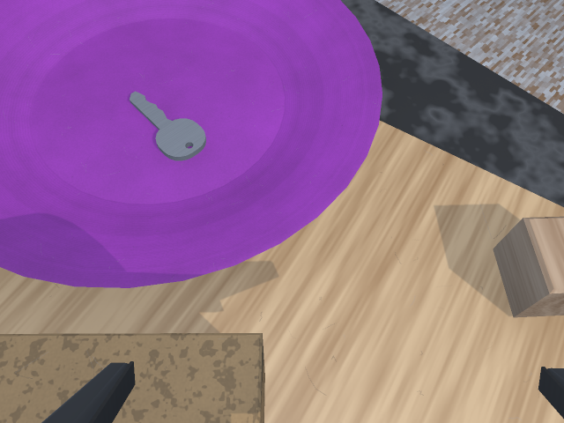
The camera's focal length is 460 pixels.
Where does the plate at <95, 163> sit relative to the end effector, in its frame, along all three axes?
Left by 10.8 cm; up by 3.6 cm; forward by 12.9 cm.

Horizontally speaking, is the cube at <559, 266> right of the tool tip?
Yes.

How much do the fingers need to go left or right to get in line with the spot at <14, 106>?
Left by 15.5 cm.

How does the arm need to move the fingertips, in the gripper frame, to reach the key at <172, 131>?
Left by 7.3 cm; up by 5.1 cm; forward by 14.0 cm.

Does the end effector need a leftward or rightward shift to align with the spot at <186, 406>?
Left.

